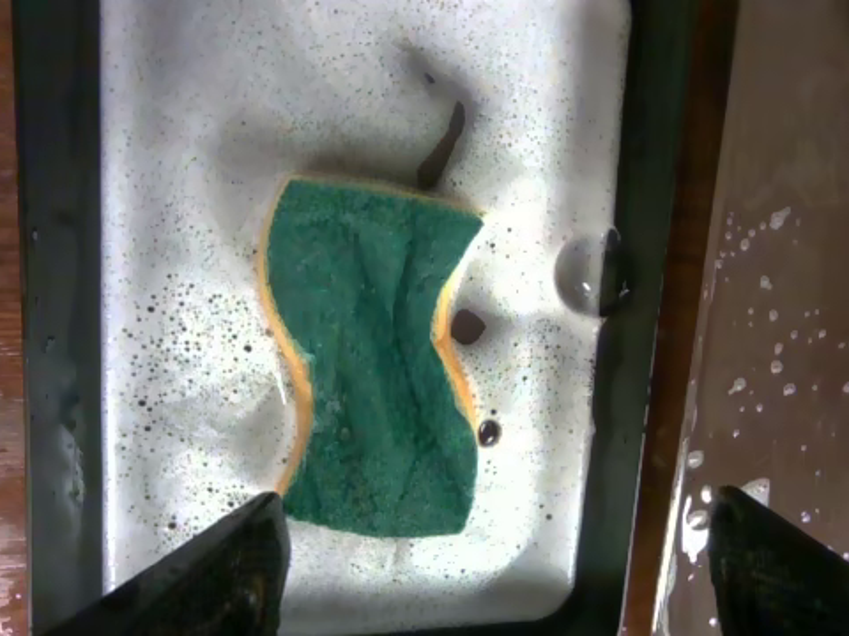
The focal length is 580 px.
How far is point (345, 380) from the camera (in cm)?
18.1
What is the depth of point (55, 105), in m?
0.157
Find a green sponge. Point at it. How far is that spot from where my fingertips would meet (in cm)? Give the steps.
Where the fingertips would meet: pixel (498, 522), depth ≈ 9.5 cm
Green sponge: pixel (368, 354), depth ≈ 18.2 cm
Forward = object depth - fingertip depth = 18.2 - 9.5 = 8.7 cm
Right of the fingertips ≈ -4.2 cm
Down from the fingertips ≈ -2.3 cm
Straight-line distance = sqrt(forward^2 + right^2 + down^2) = sqrt(8.7^2 + (-4.2)^2 + (-2.3)^2) = 9.9 cm
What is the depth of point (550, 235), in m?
0.218
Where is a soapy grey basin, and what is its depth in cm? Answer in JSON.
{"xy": [57, 318], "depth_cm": 16.2}
